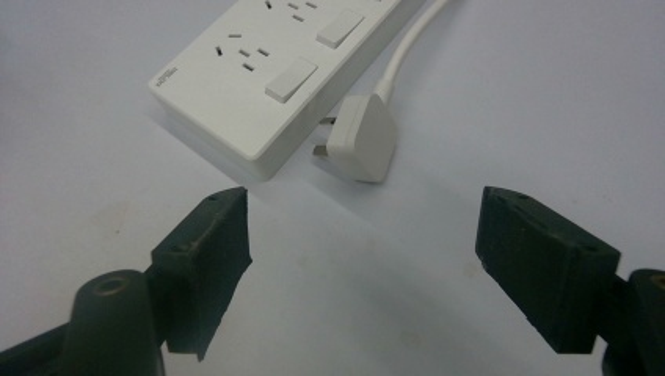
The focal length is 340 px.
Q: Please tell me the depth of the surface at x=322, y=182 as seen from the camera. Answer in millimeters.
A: 183mm
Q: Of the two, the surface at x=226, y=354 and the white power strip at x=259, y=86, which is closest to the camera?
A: the surface at x=226, y=354
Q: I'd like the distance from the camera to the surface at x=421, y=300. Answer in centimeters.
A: 16cm
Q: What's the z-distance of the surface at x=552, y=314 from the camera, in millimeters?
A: 71mm
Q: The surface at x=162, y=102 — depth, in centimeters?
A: 19cm
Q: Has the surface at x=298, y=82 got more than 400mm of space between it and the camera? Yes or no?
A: no
